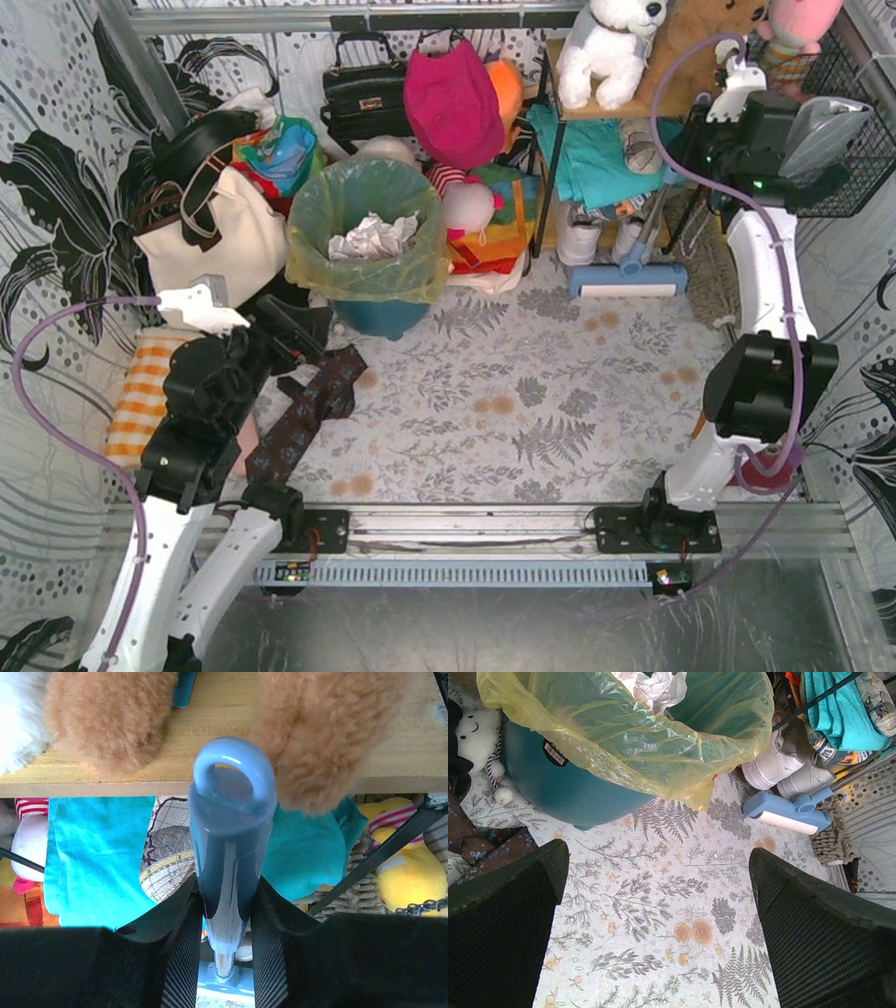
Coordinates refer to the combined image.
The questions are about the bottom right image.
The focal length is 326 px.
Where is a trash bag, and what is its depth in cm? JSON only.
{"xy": [645, 737], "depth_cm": 23.0}
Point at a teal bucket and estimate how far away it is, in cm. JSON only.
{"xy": [587, 799], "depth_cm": 35.2}
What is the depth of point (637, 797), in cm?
35.7
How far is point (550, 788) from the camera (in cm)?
35.2
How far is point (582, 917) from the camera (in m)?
0.42
